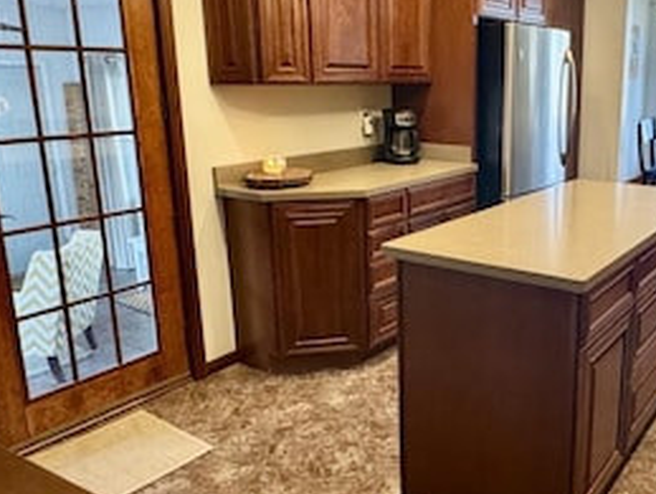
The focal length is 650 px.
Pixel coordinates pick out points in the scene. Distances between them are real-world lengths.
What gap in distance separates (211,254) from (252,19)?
111cm

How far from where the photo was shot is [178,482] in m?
2.55

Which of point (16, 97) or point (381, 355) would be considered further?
point (381, 355)

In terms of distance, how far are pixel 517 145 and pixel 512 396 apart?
226 cm

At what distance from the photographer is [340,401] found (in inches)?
119

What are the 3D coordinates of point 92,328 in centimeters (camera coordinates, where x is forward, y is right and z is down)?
(302, -91, 33)

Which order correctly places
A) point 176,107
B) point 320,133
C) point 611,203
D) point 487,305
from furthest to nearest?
point 320,133, point 176,107, point 611,203, point 487,305

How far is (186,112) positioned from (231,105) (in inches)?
9.7

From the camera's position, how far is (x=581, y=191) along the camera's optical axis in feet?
9.04

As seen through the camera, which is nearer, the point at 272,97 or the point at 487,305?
the point at 487,305

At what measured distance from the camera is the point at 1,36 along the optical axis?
8.61 feet

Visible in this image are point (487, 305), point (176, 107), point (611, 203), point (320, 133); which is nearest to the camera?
point (487, 305)

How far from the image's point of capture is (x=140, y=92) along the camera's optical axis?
2976 mm

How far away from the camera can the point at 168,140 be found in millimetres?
3094

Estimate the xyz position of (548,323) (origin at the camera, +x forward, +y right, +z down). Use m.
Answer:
(1.69, 0.61, 0.21)

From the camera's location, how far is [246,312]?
11.1ft

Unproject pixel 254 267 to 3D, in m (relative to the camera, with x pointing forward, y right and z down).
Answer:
(3.28, -0.30, 0.09)

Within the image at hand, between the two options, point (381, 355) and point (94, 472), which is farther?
point (381, 355)

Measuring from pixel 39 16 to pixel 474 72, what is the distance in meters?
2.13

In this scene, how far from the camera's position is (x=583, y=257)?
175 cm

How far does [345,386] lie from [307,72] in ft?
4.99

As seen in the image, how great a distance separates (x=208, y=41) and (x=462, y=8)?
4.68 ft

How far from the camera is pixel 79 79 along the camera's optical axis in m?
2.82
